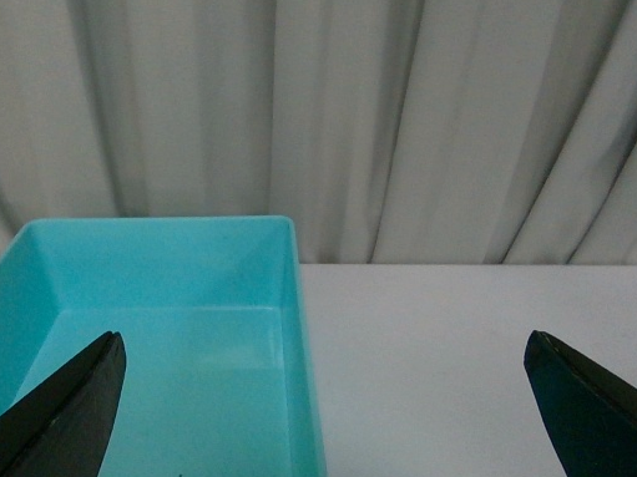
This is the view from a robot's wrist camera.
How much do the fingers need to go left or right to get in line with the turquoise bin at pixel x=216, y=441?
[A] left by 50 millimeters [B] right by 50 millimeters
A
By how much should the gripper move forward to bring its tips level with the turquoise bin?
[A] 714 millimeters [B] 78 millimeters [C] 342 millimeters [D] 164 millimeters
D
Q: Based on the wrist camera image, which vertical direction must the end effector shift to point directly at the turquoise bin?
[A] up [B] down
B
